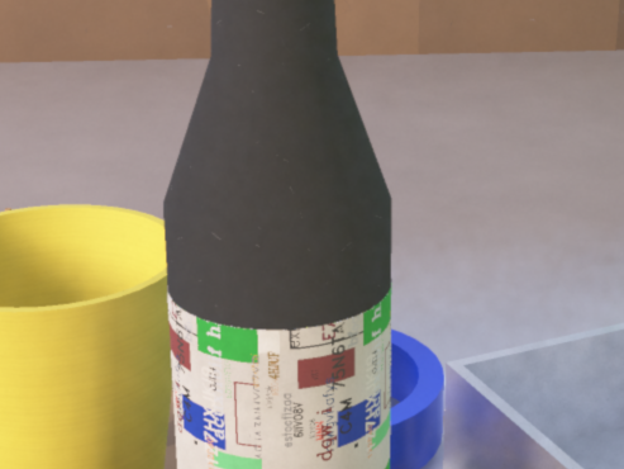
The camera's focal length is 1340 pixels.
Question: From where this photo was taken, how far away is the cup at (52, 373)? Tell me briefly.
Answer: 0.402 meters, roughly.

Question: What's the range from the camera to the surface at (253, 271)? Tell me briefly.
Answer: Estimated at 0.329 meters.

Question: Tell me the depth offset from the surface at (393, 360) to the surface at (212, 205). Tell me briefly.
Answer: Approximately -0.202 meters.

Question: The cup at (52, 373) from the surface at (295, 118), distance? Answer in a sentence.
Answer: It's about 0.127 meters.

